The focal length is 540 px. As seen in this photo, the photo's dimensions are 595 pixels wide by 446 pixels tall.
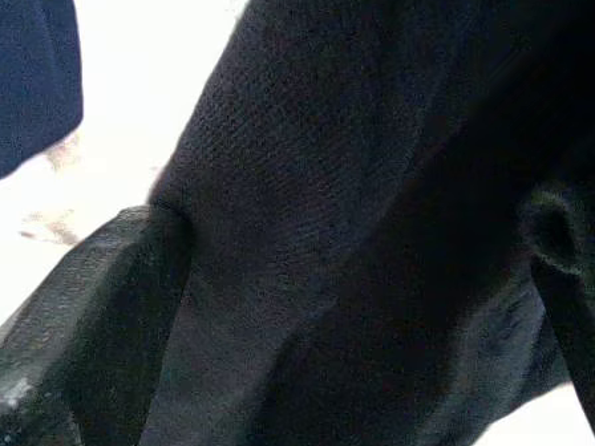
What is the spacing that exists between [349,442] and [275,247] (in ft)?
0.215

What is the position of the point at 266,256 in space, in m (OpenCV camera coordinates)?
(-0.005, 0.006, 0.092)

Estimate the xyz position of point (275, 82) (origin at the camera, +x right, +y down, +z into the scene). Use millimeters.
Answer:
(-3, -19, 73)

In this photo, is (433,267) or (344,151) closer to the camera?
(344,151)

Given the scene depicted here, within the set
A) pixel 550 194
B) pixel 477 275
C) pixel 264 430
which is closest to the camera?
pixel 550 194

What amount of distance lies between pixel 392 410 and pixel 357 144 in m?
0.073

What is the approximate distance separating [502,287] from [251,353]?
5.2 cm

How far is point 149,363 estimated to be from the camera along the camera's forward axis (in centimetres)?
7.9

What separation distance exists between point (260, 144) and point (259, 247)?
0.020 m

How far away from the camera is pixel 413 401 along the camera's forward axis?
121 mm

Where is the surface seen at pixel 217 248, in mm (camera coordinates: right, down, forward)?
(-14, 4, 94)

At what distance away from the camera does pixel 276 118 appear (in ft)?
0.250

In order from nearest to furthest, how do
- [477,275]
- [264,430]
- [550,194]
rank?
[550,194] < [477,275] < [264,430]

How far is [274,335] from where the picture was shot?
108 mm

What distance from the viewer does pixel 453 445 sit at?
0.143m

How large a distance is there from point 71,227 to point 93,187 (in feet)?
0.255

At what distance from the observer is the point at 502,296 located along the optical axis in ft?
0.326

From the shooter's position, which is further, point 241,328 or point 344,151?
point 241,328

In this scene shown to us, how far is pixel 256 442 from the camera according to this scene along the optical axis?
0.446ft

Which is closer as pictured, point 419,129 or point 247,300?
point 419,129

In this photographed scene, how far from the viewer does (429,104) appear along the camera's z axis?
0.247 feet

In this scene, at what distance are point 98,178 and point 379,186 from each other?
862 millimetres

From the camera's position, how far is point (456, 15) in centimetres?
6.6
